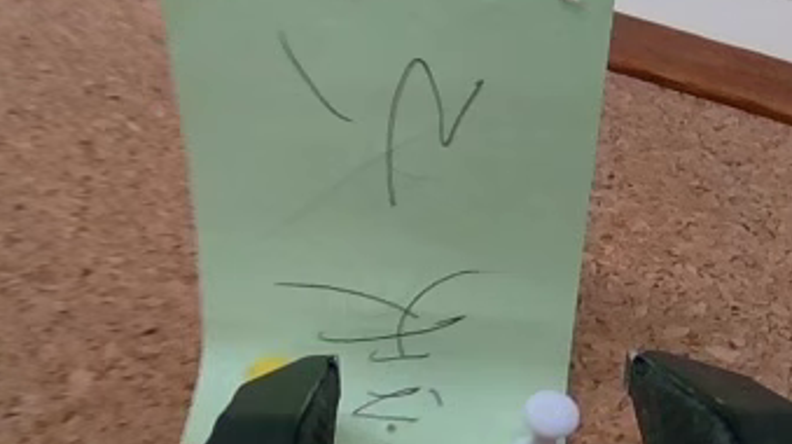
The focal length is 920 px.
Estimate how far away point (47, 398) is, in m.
0.125
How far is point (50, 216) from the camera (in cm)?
14.7
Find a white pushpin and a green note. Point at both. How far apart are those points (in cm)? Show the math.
White pushpin: at (543, 428), depth ≈ 11.7 cm
Green note: at (393, 279), depth ≈ 12.5 cm
Offset across the image ≈ 2.7 cm
Depth offset = 12.5 - 11.7 = 0.8 cm
Distance = √(offset across the image² + depth offset²) = √(2.7² + 0.8²) = 2.8 cm
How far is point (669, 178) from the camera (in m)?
0.164
